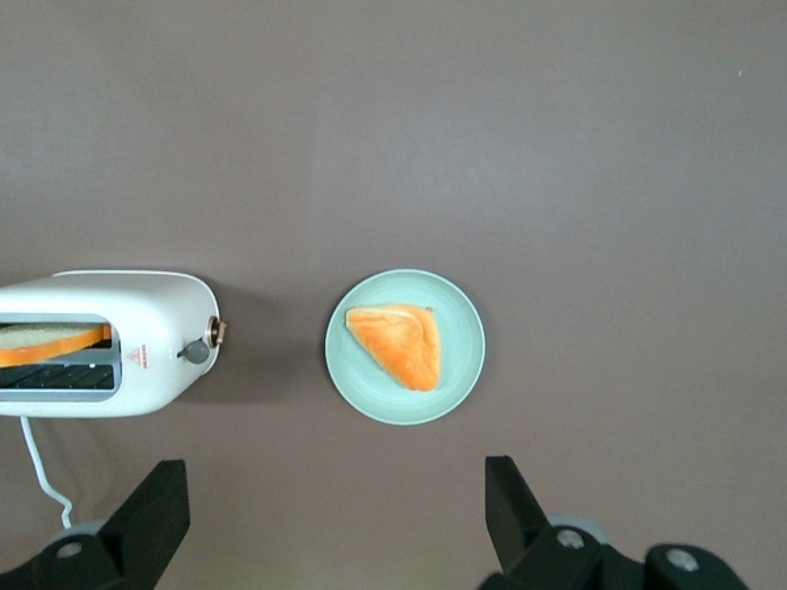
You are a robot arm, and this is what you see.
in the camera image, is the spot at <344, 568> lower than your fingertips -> yes
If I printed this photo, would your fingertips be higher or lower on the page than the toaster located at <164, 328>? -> lower
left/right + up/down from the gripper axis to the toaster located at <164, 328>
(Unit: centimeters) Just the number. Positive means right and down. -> [-19.5, 3.6]
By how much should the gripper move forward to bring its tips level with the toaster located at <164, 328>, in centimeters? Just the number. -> 33.4
